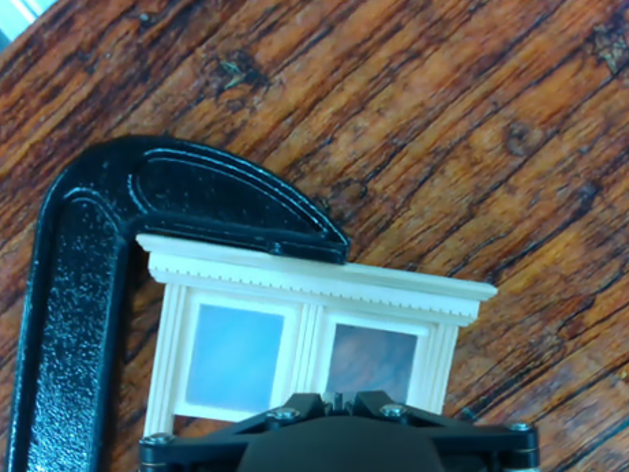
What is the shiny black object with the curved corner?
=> A C-clamp
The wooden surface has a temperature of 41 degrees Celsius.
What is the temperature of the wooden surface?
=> 41 degrees Celsius
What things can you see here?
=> A black clamp, a small white model window and part of a dark gripper, over a brown wood-grain surface.
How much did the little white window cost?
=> I can't tell its price from the photo.
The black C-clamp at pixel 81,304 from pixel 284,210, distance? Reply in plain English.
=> About 10.3 centimeters apart.
